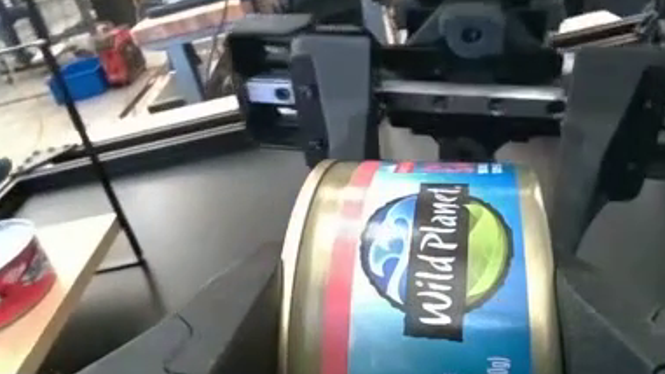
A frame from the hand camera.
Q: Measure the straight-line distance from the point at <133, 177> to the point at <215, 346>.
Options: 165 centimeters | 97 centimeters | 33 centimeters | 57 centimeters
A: 57 centimeters
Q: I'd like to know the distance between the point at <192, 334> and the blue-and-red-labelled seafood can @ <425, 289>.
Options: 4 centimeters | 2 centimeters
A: 4 centimeters
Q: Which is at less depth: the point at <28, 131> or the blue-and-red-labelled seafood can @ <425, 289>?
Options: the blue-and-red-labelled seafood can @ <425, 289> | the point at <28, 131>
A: the blue-and-red-labelled seafood can @ <425, 289>
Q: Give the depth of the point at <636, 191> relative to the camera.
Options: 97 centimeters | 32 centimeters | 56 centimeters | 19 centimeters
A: 19 centimeters
